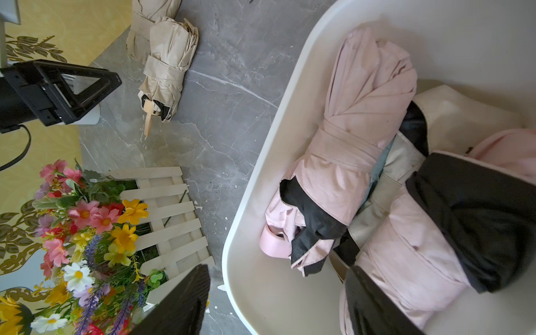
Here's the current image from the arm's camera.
the pink umbrella near (313, 206) lateral position vs fingertips ... Right 29mm
